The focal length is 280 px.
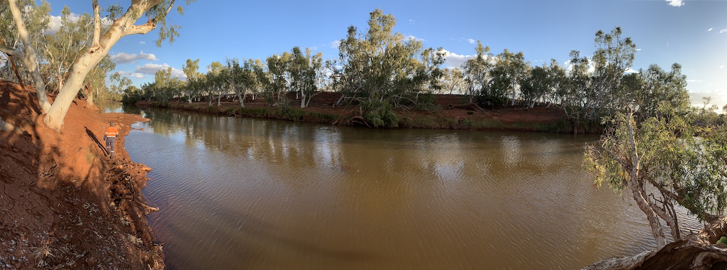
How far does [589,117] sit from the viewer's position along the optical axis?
34188mm

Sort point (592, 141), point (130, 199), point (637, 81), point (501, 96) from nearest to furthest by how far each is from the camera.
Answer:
point (130, 199), point (592, 141), point (637, 81), point (501, 96)

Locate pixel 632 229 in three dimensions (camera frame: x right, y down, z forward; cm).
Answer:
(741, 261, 779)

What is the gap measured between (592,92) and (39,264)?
153ft

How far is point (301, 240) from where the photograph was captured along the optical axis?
6609 millimetres

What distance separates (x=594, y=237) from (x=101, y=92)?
53.9m

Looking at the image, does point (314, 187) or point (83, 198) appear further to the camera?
point (314, 187)

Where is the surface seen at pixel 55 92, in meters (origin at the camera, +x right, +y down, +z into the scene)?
(-29.68, -4.10, 27.20)

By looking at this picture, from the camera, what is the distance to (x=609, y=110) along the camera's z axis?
31828 millimetres

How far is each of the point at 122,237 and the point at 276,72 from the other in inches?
1609

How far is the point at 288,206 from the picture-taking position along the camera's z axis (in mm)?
8648

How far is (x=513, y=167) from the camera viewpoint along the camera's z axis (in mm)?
14859

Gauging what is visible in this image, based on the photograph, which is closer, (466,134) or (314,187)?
(314,187)

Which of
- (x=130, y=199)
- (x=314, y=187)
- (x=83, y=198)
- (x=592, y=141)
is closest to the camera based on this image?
(x=83, y=198)

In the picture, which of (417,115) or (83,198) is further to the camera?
(417,115)

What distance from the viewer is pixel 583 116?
35.0 meters

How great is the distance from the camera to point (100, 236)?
473cm

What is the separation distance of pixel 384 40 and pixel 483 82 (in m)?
21.4

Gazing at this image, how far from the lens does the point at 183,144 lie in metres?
18.4

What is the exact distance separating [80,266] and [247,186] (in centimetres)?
661

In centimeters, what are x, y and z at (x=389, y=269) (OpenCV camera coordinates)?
(53, 271, 571)

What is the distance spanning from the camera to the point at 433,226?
25.3 feet

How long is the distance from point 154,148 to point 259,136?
311 inches
